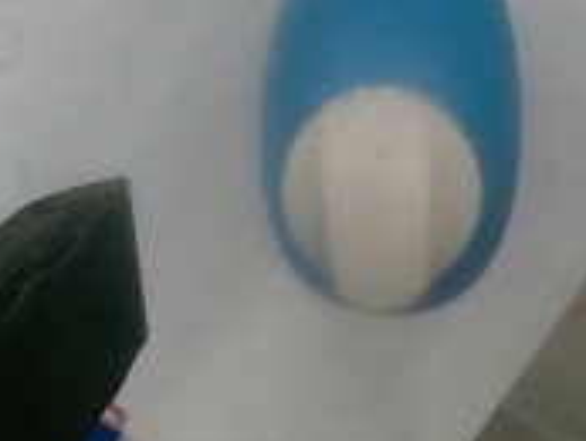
**How far into the scene is the spot at pixel (370, 11), counting from the camera?
A. 206 millimetres
B. 330 millimetres
C. 80 millimetres
D. 128 millimetres**
D

**How far into the scene is the spot at pixel (103, 127), counting from the camera?
A. 81 millimetres
B. 324 millimetres
C. 162 millimetres**
B

**How far into the scene is the spot at pixel (215, 364), counting from the camera?
A. 1372 millimetres
B. 690 millimetres
C. 346 millimetres**
C

**How far into the scene is the spot at pixel (225, 401), counting from the camera?
A. 196 millimetres
B. 351 millimetres
C. 627 millimetres
D. 110 millimetres**
B

